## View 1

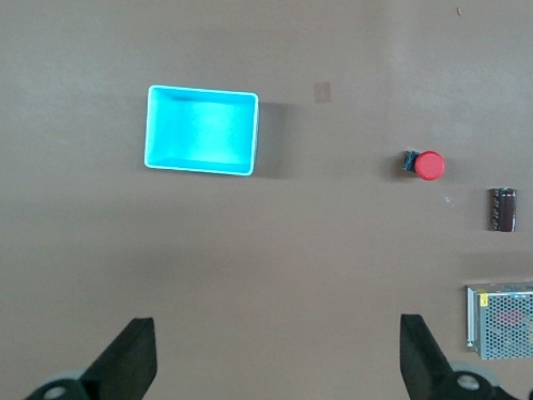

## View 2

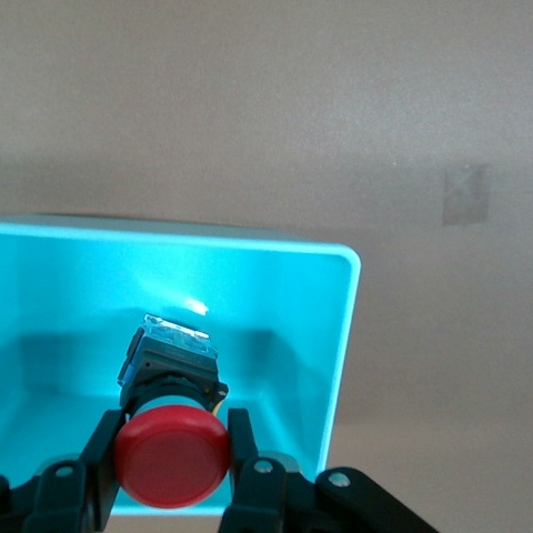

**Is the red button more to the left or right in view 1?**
right

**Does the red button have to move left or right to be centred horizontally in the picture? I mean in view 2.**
right

